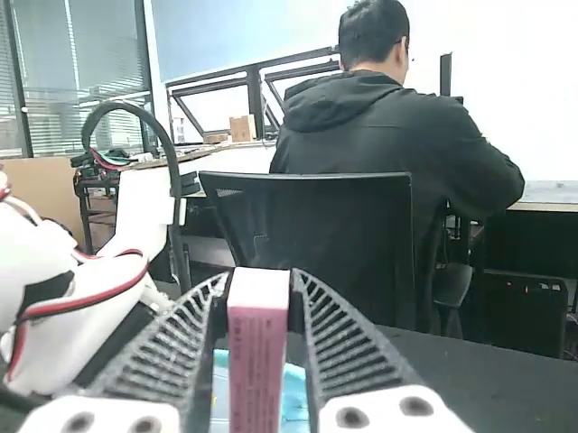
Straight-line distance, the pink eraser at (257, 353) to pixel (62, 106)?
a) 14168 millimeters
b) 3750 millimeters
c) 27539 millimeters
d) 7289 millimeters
b) 3750 millimeters
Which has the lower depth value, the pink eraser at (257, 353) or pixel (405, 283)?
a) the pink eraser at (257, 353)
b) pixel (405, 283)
a) the pink eraser at (257, 353)
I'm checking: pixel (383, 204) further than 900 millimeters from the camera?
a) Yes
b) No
b) No
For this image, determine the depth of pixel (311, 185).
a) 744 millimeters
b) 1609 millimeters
a) 744 millimeters
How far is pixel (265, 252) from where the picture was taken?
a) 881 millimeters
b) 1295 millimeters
a) 881 millimeters
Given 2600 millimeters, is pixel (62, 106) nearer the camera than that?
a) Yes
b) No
b) No
